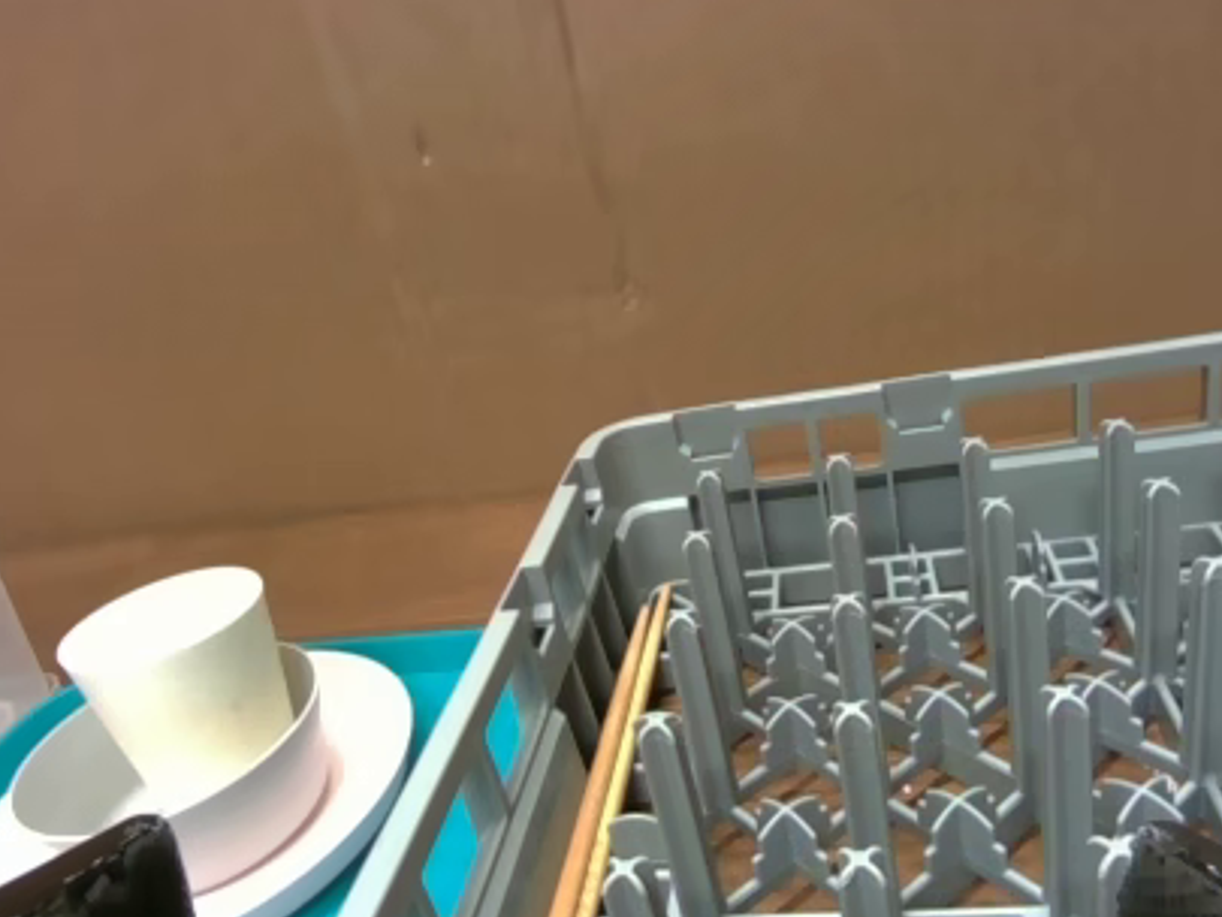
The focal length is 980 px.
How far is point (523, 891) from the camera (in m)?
0.285
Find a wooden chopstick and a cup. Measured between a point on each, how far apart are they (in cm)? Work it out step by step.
Wooden chopstick: at (592, 803), depth ≈ 33.6 cm
Cup: at (170, 662), depth ≈ 35.3 cm
Gap in the image plane ≈ 16.1 cm
Depth gap = 35.3 − 33.6 = 1.7 cm
Total distance = √(gap in the image plane² + depth gap²) = √(16.1² + 1.7²) = 16.2 cm
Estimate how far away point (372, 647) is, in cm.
49.4
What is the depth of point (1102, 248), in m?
0.540
